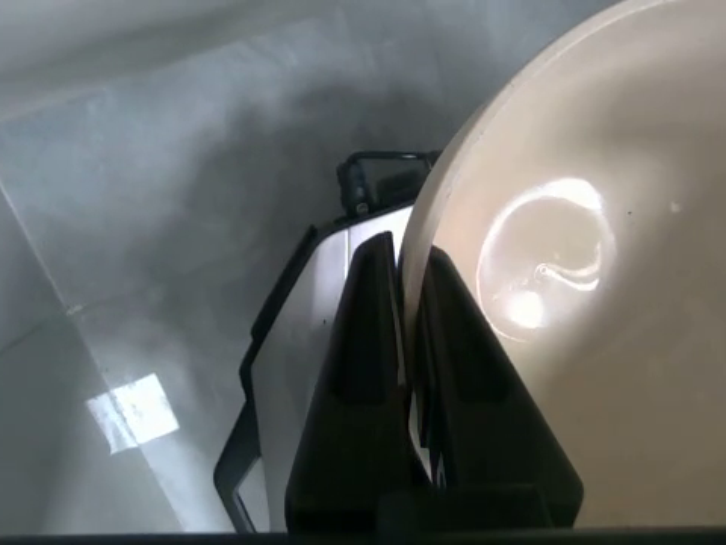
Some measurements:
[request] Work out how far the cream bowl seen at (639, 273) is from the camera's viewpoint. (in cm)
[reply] 16.6
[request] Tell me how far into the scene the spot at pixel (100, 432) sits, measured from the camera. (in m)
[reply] 0.627
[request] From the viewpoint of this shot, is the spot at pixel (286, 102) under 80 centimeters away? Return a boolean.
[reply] True
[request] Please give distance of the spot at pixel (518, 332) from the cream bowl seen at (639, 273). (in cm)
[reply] 4.6
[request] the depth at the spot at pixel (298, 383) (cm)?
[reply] 44.8
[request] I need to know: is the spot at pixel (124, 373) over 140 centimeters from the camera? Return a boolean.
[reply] False
